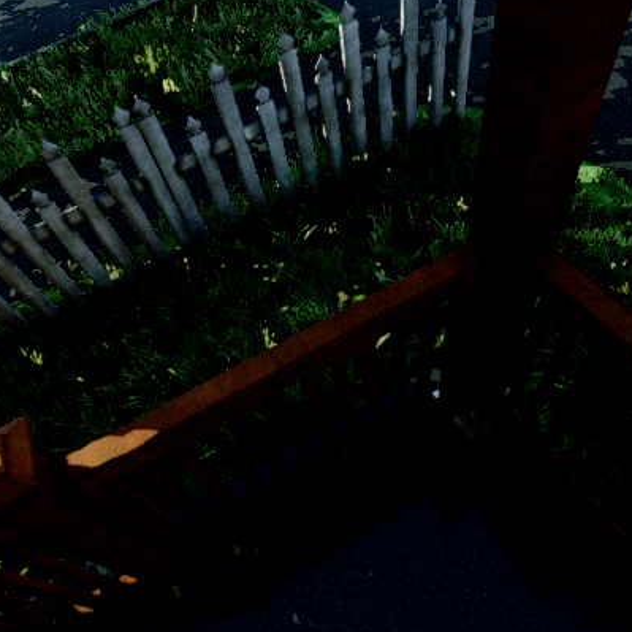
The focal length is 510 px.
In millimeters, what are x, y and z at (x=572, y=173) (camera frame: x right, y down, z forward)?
(478, -273, 995)

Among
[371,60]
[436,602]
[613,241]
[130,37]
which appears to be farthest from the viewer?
[130,37]

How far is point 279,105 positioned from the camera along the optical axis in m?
4.07

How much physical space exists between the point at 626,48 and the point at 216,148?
308 centimetres

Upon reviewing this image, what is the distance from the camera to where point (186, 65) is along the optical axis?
4.57 m

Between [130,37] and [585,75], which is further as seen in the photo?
[130,37]

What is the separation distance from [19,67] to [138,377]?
16.8 feet

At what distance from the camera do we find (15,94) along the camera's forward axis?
15.7 feet

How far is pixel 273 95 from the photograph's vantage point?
4161 mm

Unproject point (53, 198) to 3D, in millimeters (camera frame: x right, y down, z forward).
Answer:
(-2119, -948, 3841)

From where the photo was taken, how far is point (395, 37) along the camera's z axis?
14.3 feet

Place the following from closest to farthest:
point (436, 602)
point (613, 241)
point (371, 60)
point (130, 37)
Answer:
point (436, 602) → point (613, 241) → point (371, 60) → point (130, 37)

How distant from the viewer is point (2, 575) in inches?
45.3

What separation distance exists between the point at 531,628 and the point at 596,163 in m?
2.58

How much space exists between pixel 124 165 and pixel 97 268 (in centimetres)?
146

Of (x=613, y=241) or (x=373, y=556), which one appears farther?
(x=613, y=241)

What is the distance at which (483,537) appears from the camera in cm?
170

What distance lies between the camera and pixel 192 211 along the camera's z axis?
2910 mm

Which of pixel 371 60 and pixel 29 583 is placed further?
pixel 371 60

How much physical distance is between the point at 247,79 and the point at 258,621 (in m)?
4.16

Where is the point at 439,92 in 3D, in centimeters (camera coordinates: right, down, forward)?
(76, -141, 321)

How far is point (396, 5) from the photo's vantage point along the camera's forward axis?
15.4ft

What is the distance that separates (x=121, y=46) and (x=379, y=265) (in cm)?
411
